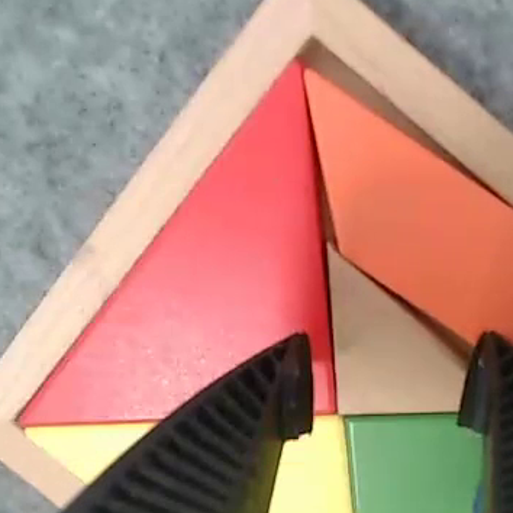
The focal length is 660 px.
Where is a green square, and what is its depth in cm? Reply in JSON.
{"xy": [407, 484], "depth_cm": 14.5}
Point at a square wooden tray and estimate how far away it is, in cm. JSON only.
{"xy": [163, 173], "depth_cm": 13.9}
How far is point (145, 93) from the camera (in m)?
0.144
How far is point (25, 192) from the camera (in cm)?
15.3
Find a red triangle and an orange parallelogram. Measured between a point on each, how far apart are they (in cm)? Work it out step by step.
Red triangle: pixel (220, 270), depth ≈ 14.0 cm
Orange parallelogram: pixel (416, 225), depth ≈ 13.2 cm
Difference in the image plane ≈ 4.2 cm
Depth difference = 14.0 - 13.2 = 0.8 cm
Distance = √(difference in the image plane² + depth difference²) = √(4.2² + 0.8²) = 4.3 cm
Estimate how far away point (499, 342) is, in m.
0.124
